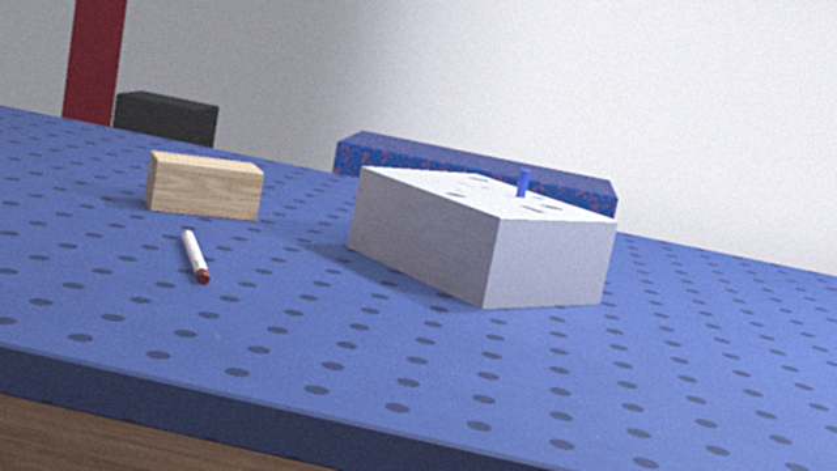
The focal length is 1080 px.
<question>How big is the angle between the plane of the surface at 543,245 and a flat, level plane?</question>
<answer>90 deg</answer>
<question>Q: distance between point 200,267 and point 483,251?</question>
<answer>223mm</answer>
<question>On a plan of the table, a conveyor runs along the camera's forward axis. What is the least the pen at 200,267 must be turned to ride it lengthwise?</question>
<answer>19 deg</answer>
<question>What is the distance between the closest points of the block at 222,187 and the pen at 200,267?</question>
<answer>87mm</answer>
